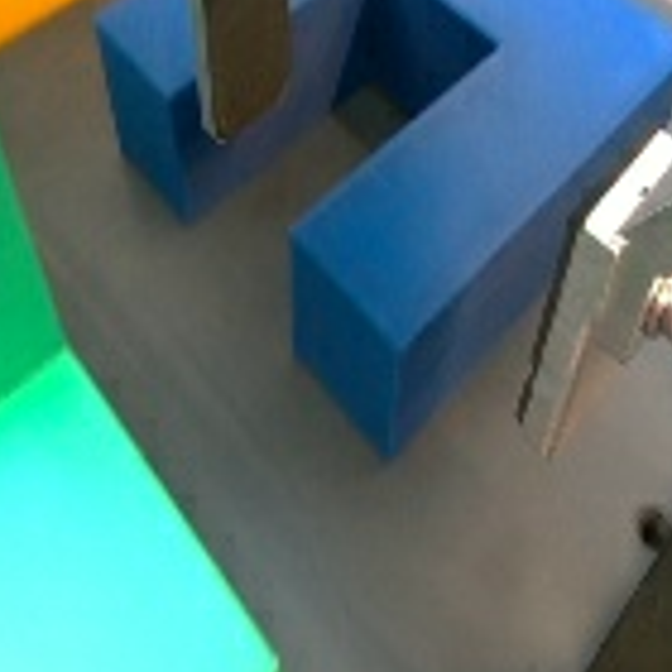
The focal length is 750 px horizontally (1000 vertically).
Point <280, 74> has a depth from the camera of 186 millimetres.
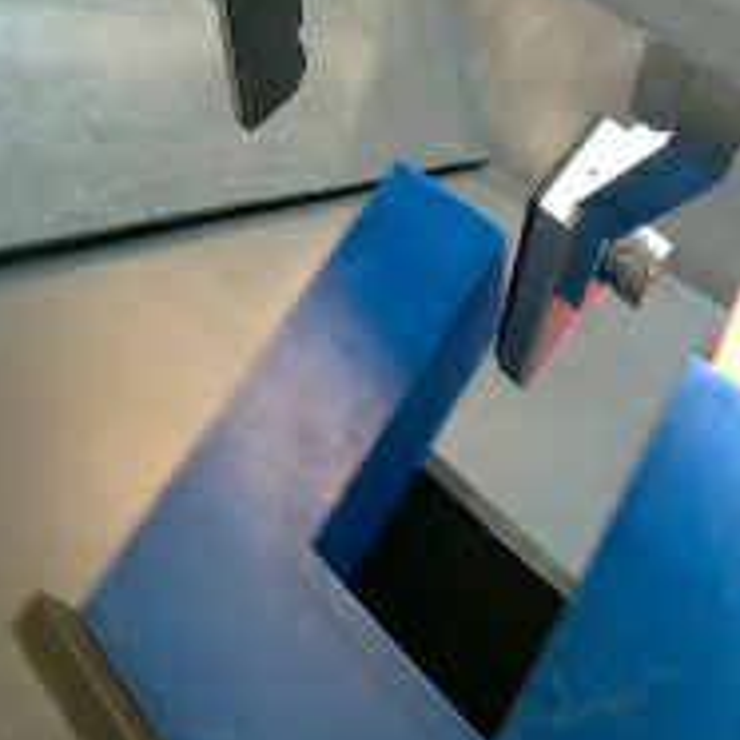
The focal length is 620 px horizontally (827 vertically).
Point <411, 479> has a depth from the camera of 150 millimetres.
